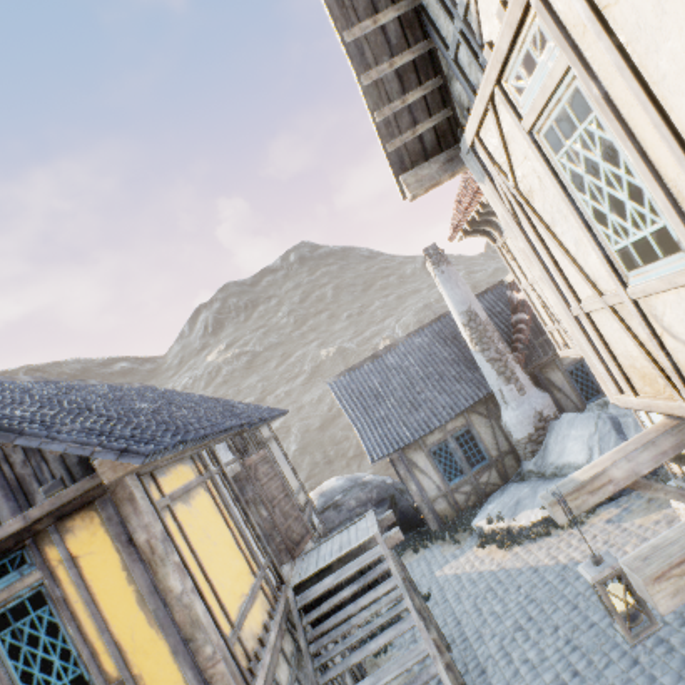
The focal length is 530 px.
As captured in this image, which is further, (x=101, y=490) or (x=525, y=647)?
(x=525, y=647)

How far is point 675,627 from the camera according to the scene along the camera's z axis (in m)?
7.68

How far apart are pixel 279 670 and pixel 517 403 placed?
11.1m

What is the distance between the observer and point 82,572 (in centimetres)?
615

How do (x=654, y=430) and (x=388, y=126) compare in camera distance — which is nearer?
(x=654, y=430)

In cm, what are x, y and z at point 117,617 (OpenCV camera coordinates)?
(-235, 291, 611)

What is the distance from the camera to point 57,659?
19.9ft

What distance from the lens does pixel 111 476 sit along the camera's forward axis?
17.5ft

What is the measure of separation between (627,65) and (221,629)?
262 inches

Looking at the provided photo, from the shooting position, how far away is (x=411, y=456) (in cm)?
1729

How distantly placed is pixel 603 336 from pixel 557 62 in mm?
2457

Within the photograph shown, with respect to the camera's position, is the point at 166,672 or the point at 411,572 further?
the point at 411,572

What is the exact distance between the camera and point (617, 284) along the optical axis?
3.72 metres

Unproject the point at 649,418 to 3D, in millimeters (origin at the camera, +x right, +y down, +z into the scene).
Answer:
(5328, 1300, 8839)

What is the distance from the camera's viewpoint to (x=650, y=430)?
160 inches

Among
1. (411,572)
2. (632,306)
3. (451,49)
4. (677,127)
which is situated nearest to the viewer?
(677,127)

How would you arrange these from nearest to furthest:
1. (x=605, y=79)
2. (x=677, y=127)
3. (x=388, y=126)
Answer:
1. (x=677, y=127)
2. (x=605, y=79)
3. (x=388, y=126)

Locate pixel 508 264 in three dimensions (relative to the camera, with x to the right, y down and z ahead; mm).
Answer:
(3106, -1449, 9546)

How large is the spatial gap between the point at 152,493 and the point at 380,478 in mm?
13650

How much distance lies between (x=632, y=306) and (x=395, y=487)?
1692 cm

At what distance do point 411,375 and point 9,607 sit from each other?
1388 cm

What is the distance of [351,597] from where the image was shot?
9.36 metres

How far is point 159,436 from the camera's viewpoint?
6.51m
